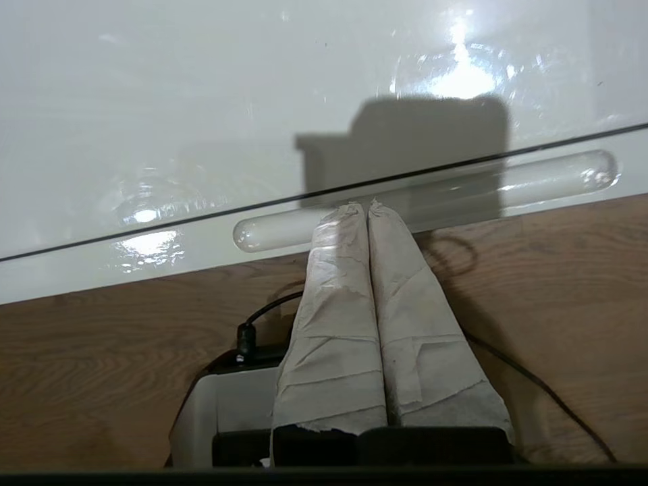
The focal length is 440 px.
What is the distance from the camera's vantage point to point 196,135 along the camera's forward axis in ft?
0.527

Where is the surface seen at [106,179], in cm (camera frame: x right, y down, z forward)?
(-8.1, -2.4, 16.2)

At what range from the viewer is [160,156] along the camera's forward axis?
0.162 metres

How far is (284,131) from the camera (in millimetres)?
154

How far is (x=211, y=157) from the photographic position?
160mm

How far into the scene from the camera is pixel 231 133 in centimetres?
15.9

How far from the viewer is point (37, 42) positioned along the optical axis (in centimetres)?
15.8

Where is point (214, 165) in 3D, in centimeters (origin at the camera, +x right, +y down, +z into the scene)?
(-4.0, -2.9, 16.0)

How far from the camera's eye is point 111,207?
6.45 inches

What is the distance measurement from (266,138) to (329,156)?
0.025 m

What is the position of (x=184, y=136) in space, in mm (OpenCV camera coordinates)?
(-52, -39, 161)

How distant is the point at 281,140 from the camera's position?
0.506 feet

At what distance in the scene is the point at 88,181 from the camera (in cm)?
16.4
